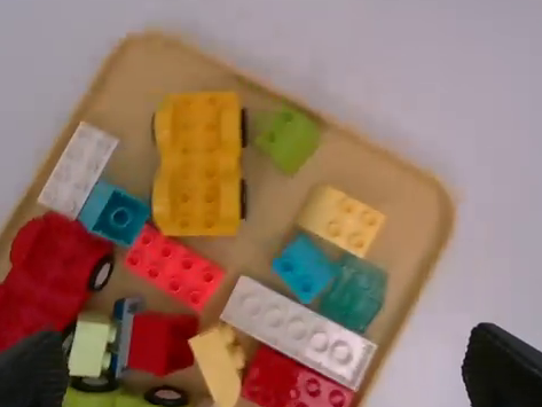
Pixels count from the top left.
[request] Is the surface at (83, 64) farther from the camera than the light orange brick at (343, 220)?
[reply] yes
[request] i need the depth for the surface at (177, 65)
I need it in inches. Tell me briefly.
[reply] Approximately 13.2 inches.
[request] How far does the long white brick at (299, 330) sit from the tray at (425, 210)? I need it in inches. Tell me briefly.
[reply] 4.7 inches or so.
